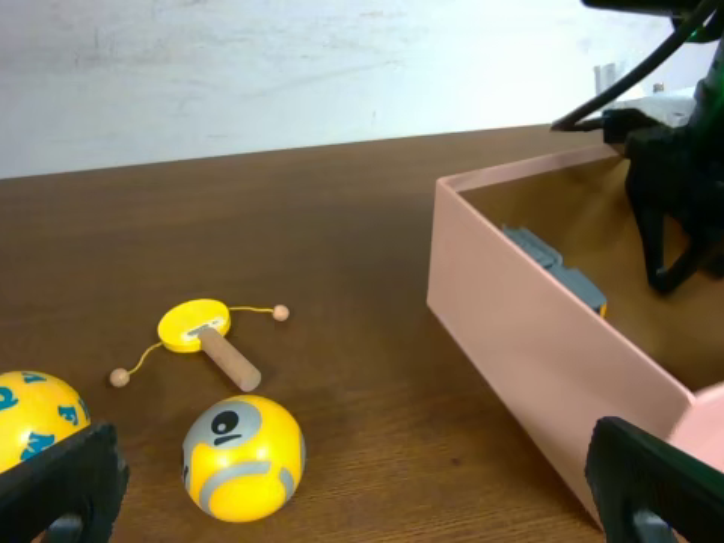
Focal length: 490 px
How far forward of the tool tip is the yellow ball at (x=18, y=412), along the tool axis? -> 0.101 meters
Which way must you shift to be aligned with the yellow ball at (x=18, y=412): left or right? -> Left
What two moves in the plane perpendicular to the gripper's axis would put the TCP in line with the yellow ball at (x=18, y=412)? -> Left 0.157 meters / down 0.084 meters
